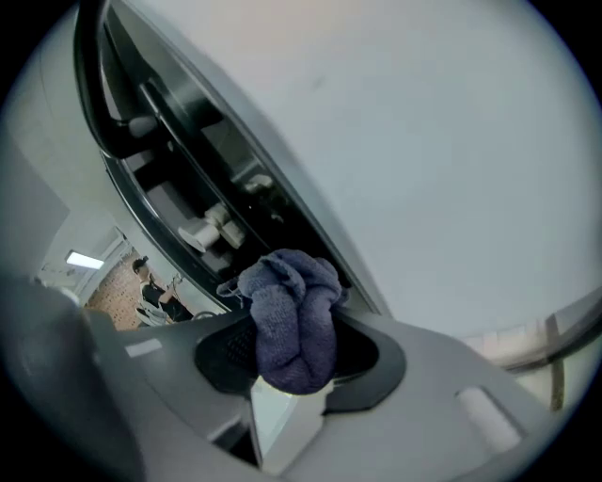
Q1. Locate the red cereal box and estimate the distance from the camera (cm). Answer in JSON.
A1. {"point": null, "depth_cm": null}

